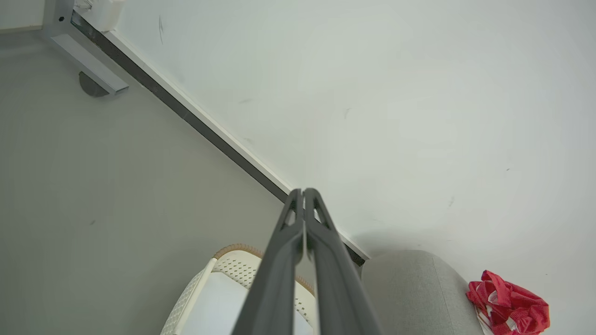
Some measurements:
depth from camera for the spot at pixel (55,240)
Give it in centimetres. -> Estimated at 35.7cm.
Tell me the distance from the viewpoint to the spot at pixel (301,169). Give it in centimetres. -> 72.2cm.
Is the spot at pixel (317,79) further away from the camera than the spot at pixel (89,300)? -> Yep.
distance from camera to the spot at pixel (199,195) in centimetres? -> About 59.5cm.
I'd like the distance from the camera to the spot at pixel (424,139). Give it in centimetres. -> The spot at pixel (424,139) sits about 59.2cm away.
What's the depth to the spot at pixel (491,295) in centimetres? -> Roughly 54.6cm from the viewpoint.
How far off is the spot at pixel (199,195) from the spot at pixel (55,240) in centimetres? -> 28.4cm
